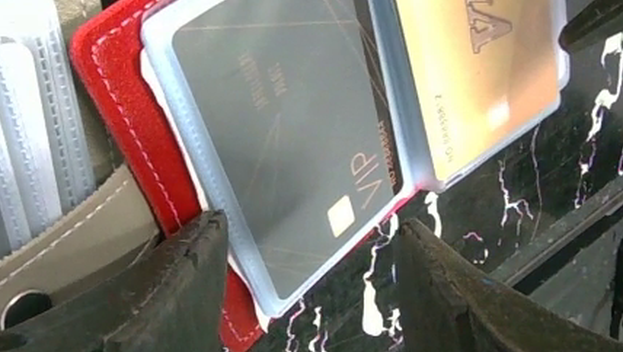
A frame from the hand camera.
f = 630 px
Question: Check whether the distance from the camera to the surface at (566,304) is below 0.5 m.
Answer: Yes.

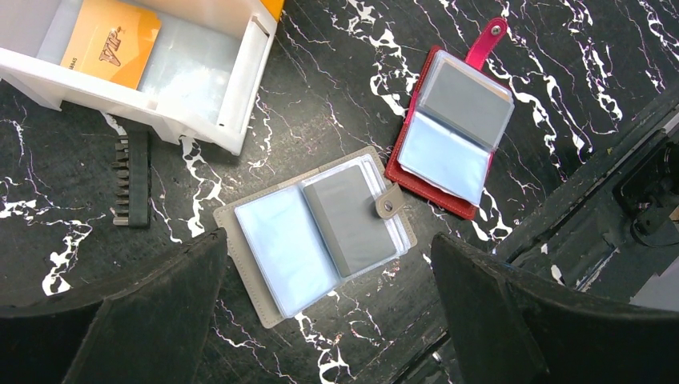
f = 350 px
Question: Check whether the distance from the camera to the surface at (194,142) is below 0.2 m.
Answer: No.

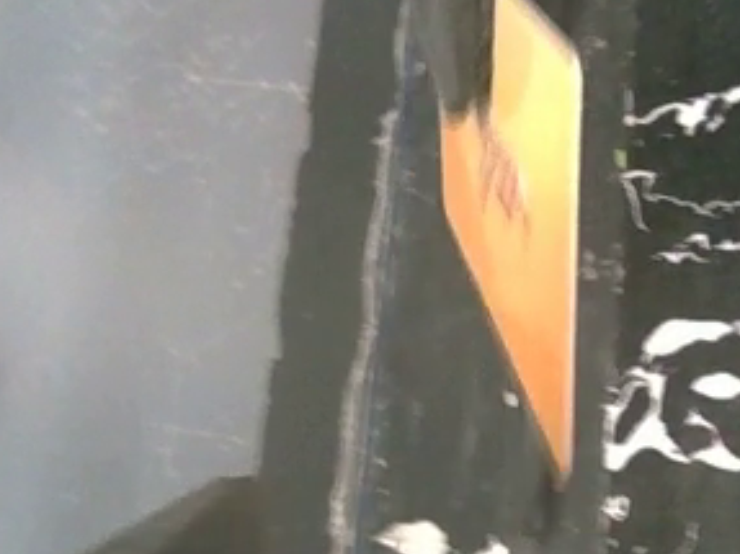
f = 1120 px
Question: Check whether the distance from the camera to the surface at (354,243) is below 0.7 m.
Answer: Yes.

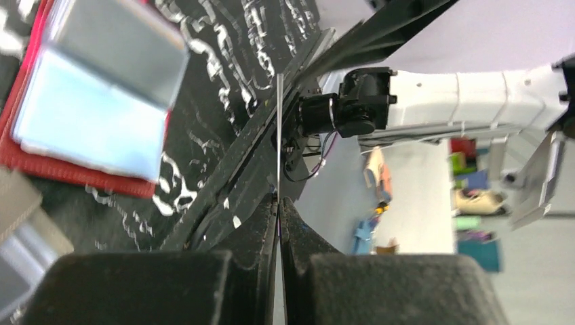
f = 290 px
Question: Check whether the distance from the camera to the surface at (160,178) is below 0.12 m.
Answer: No.

